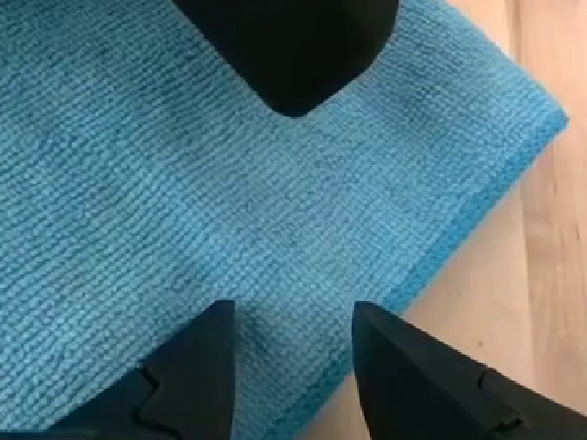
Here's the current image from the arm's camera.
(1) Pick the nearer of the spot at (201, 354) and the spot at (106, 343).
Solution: the spot at (201, 354)
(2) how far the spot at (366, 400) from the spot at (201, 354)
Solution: 3.5 cm
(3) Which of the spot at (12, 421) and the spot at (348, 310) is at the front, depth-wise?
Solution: the spot at (12, 421)
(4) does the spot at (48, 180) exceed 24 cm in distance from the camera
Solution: no
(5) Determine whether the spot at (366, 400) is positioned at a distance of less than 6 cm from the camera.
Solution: no
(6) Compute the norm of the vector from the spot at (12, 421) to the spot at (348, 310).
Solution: 7.0 cm
